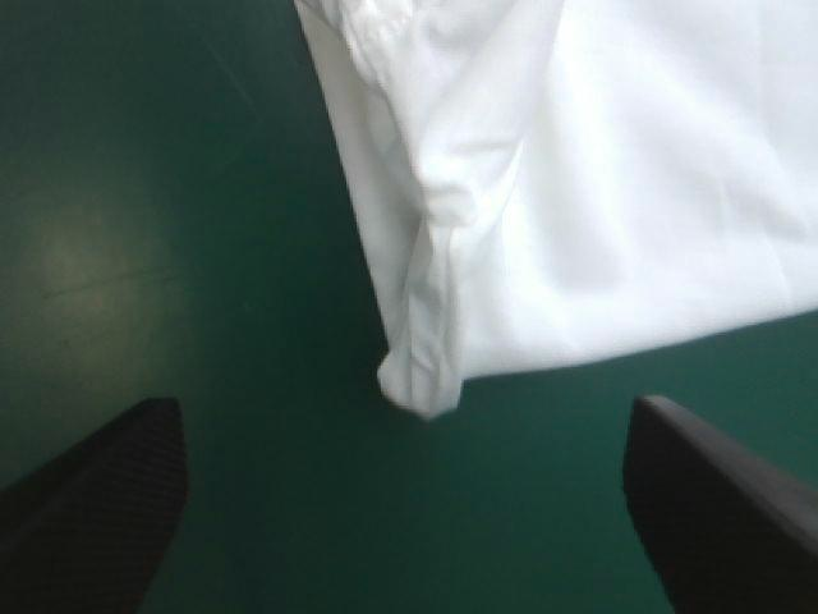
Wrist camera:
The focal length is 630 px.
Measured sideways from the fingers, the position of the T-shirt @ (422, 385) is 4 mm to the right.
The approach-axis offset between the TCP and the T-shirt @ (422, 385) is 49 mm.
